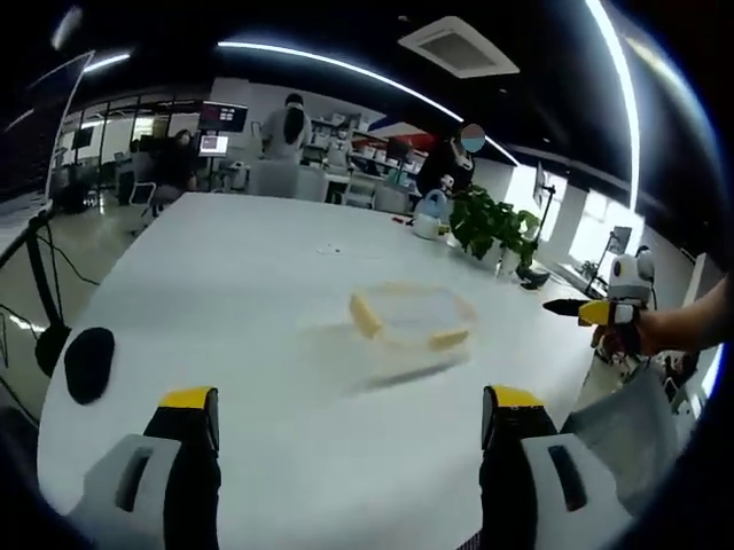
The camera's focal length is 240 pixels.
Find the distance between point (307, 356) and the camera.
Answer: The camera is 275 millimeters from point (307, 356).
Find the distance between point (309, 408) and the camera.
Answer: The camera is 211 millimeters from point (309, 408).
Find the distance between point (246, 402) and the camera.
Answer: The camera is 193 millimeters from point (246, 402).
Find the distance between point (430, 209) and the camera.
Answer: The camera is 987 millimeters from point (430, 209).
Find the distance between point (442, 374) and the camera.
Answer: The camera is 299 millimeters from point (442, 374).
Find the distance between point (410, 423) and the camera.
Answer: The camera is 219 millimeters from point (410, 423).
